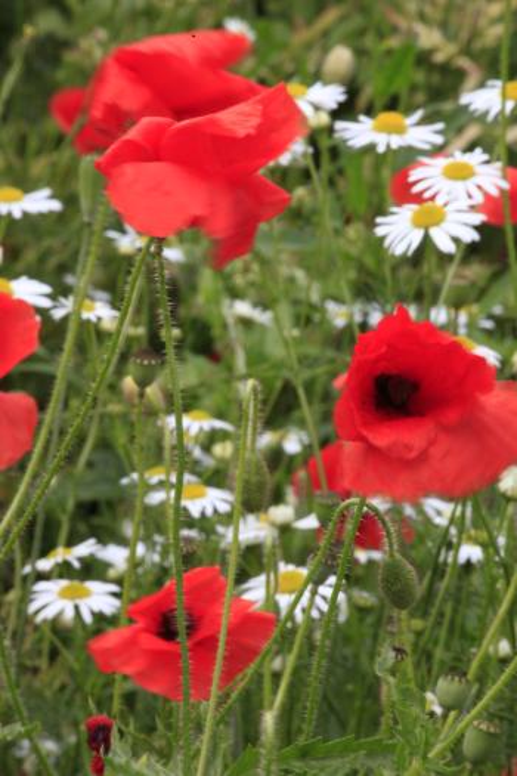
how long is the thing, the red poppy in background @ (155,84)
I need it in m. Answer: 0.07 m
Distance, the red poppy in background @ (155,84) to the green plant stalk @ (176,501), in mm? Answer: 138 mm
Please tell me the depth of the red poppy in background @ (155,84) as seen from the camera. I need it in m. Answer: 0.84 m
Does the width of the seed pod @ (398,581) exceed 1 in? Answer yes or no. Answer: no
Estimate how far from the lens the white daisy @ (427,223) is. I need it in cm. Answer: 112 cm
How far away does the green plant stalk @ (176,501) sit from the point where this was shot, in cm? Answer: 81 cm
